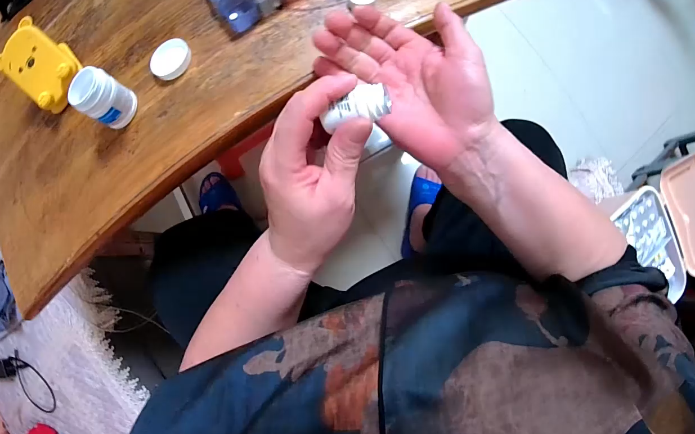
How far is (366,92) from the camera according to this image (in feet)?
0.684

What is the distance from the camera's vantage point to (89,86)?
21.1 cm

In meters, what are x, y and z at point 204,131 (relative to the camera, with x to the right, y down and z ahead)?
(-0.122, -0.073, 0.271)

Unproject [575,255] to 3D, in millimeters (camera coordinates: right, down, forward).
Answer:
(195, 33, 251)

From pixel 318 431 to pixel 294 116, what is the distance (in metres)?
0.201

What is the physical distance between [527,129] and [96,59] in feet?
1.983

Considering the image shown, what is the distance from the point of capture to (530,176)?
234mm

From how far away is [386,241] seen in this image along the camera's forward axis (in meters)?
0.897

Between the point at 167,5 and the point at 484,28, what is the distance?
994 millimetres

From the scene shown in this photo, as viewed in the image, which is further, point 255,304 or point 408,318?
point 255,304

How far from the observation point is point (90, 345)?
1.757 ft

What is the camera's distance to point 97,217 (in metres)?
0.267

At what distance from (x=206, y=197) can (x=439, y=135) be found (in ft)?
2.482

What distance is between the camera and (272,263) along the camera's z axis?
266 millimetres

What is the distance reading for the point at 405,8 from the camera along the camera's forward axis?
275 mm

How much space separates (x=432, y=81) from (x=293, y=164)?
116 mm

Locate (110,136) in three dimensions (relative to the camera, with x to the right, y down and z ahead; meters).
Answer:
(-0.230, -0.079, 0.273)

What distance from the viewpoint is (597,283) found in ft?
0.787

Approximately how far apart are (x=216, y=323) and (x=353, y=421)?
6.38 inches
